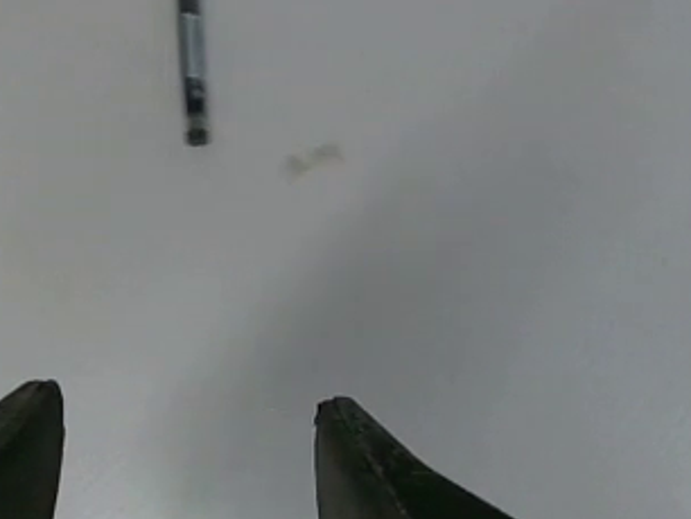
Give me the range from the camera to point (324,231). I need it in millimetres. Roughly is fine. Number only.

381

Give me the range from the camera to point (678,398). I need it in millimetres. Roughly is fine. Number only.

378

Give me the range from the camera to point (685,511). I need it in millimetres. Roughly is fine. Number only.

368

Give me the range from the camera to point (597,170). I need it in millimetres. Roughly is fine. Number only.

397

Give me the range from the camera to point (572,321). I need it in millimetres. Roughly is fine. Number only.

382

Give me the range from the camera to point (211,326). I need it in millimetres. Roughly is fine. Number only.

368

